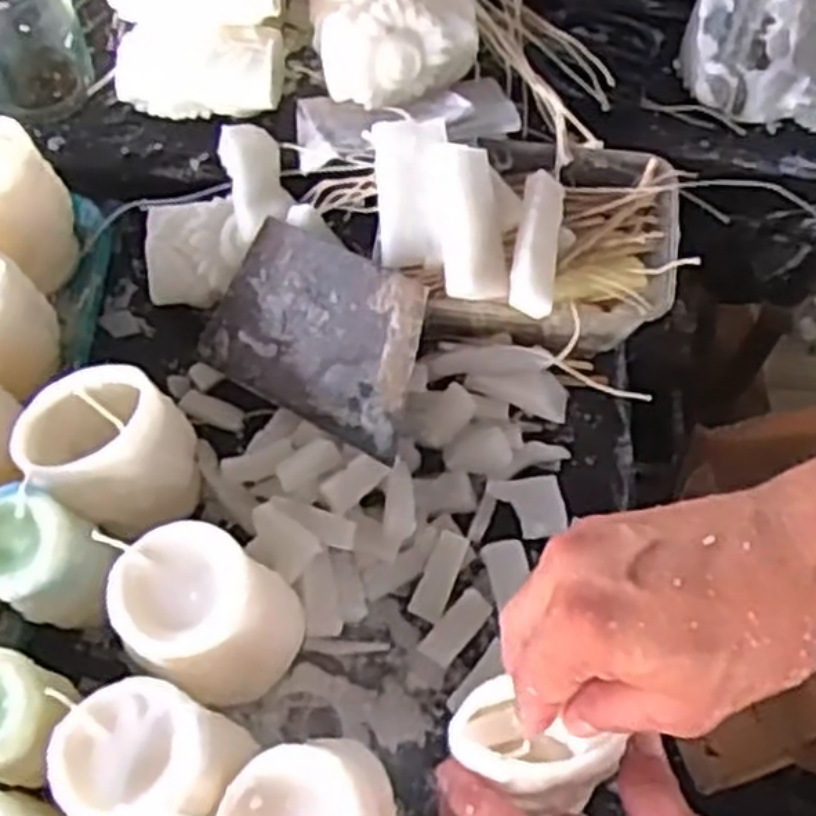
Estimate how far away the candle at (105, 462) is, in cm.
51.5
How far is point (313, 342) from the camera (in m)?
0.560
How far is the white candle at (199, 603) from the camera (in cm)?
47.2
